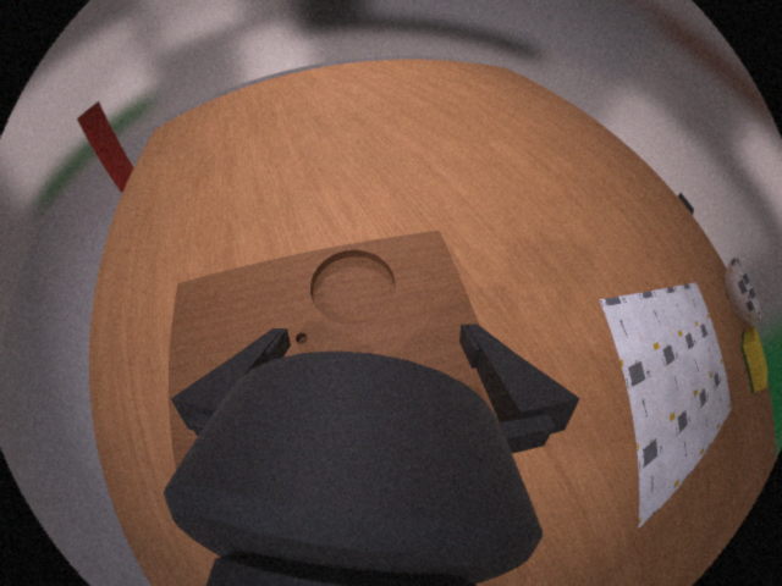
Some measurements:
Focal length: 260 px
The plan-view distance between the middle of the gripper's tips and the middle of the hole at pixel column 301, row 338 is 40 mm.
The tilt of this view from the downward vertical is 28 deg.
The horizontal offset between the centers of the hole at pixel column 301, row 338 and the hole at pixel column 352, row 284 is 44 mm.
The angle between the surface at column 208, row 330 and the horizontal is 0 deg.
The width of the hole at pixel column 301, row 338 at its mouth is 7 mm.
